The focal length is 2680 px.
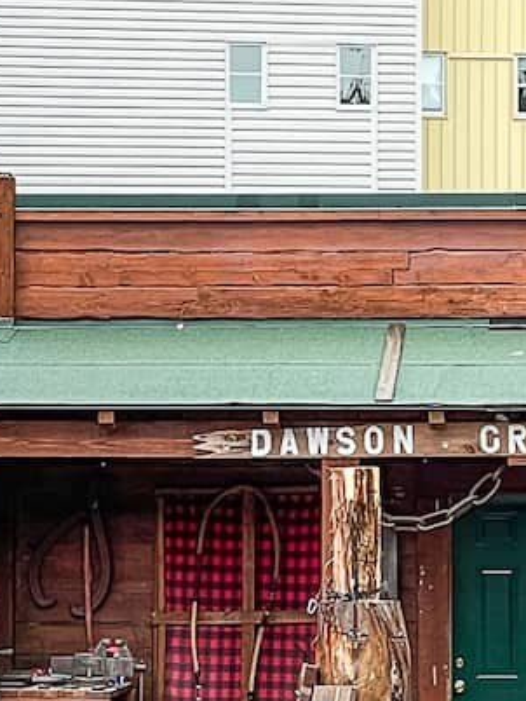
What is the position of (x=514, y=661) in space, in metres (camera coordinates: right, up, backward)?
(1.59, -1.96, -16.82)

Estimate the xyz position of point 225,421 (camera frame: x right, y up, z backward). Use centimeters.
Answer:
(-22, -41, -1563)

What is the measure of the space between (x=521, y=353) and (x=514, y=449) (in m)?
1.12

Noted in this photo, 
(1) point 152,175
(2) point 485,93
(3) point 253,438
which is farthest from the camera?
(2) point 485,93

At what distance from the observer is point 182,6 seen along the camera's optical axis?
41786 millimetres

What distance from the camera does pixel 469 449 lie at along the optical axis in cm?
1530

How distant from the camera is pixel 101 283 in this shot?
669 inches

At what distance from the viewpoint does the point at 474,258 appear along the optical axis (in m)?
16.9

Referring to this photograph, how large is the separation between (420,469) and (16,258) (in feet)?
9.44

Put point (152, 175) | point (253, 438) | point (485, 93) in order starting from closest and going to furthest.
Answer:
point (253, 438)
point (152, 175)
point (485, 93)

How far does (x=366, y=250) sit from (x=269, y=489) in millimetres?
1626

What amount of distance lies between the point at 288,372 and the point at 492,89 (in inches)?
1302

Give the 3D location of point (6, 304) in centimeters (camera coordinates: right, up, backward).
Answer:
(-162, 29, -1700)

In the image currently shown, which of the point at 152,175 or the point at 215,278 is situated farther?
the point at 152,175

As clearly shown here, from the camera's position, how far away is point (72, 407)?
15466mm

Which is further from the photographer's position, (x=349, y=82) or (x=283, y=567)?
(x=349, y=82)

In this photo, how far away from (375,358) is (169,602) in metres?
2.16

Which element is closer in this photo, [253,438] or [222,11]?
[253,438]

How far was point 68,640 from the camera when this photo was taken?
17.0m

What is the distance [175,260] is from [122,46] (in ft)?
82.9

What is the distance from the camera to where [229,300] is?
55.6 feet

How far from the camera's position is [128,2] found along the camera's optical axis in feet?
138

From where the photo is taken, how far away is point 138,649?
17.0 meters
